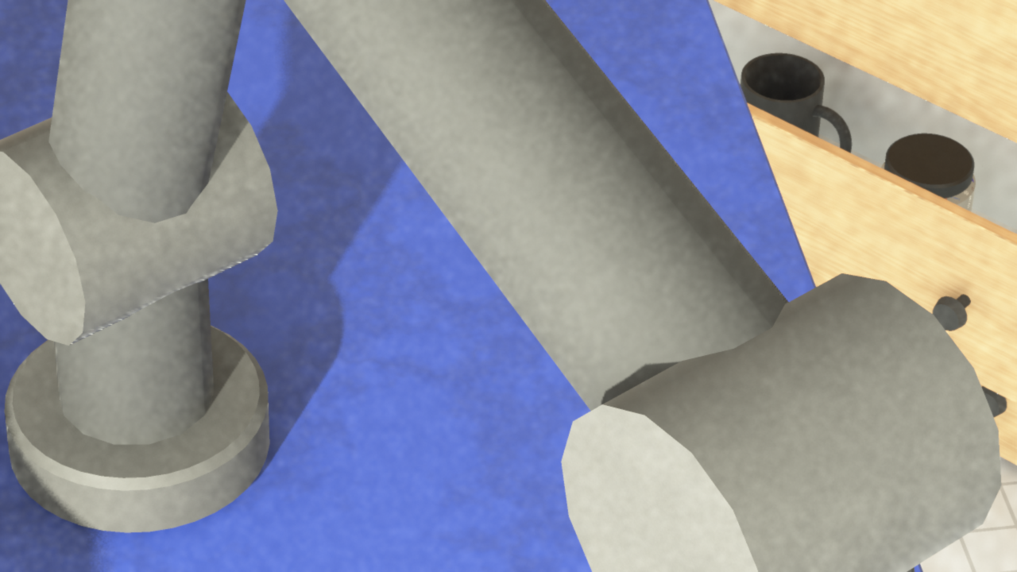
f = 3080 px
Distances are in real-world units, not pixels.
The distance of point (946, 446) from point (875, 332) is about 4 cm.
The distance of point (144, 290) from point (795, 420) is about 48 cm.
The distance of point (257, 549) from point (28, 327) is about 20 cm.
